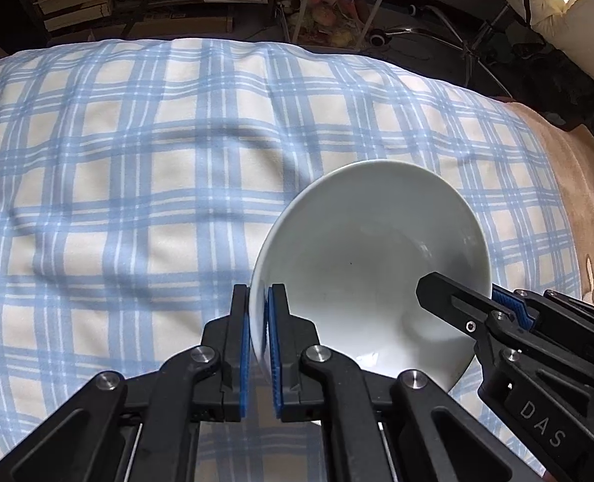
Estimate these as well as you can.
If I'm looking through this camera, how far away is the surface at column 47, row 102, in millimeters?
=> about 168 mm
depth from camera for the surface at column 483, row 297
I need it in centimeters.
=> about 11.9 cm
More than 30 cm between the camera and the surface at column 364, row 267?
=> no
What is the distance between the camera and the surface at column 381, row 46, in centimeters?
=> about 81.5 cm
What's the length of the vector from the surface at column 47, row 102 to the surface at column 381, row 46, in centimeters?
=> about 94.9 cm
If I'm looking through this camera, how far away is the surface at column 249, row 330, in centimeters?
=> about 10.0 cm
